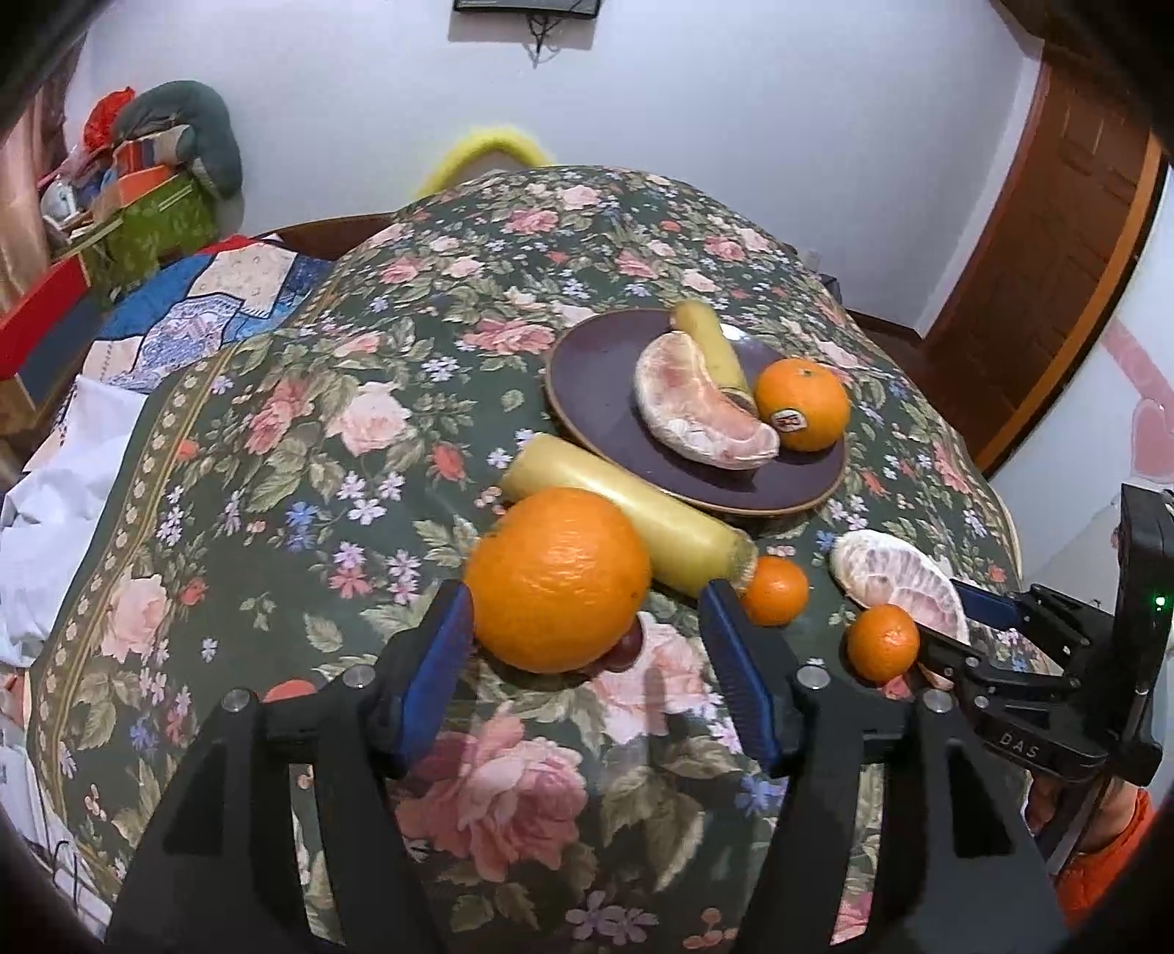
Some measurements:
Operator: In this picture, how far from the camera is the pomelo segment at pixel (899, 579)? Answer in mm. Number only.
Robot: 190
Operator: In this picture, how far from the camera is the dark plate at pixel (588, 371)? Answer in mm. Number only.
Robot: 272
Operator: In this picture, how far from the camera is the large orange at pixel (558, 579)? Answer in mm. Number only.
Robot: 127
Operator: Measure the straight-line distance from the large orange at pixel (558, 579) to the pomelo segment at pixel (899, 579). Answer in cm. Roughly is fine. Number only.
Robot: 18
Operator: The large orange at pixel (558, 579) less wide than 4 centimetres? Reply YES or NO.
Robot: NO
